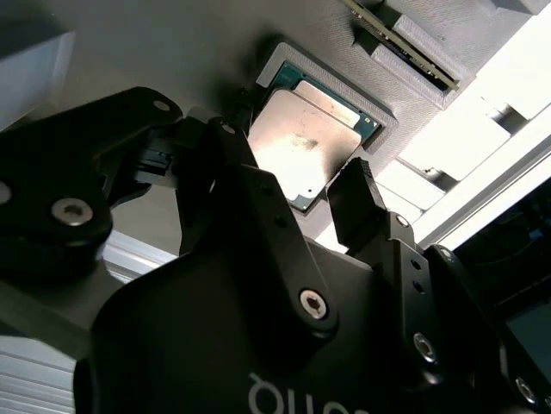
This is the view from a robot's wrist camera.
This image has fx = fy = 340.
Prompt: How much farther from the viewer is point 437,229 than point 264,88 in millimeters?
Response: 63 mm

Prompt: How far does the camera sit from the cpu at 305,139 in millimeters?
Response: 139 mm

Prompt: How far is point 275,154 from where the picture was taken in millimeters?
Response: 144 mm

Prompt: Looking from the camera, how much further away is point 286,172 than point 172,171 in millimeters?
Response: 34 mm

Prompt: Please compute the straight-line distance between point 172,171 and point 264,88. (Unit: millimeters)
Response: 50 mm

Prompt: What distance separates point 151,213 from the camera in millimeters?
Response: 183 mm

